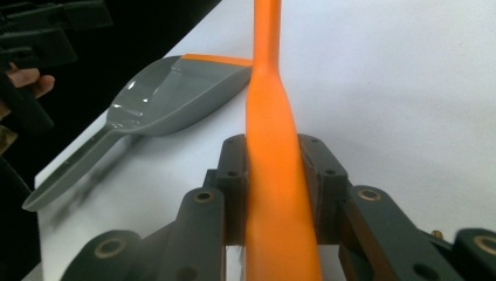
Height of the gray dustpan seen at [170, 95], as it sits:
1.4 inches
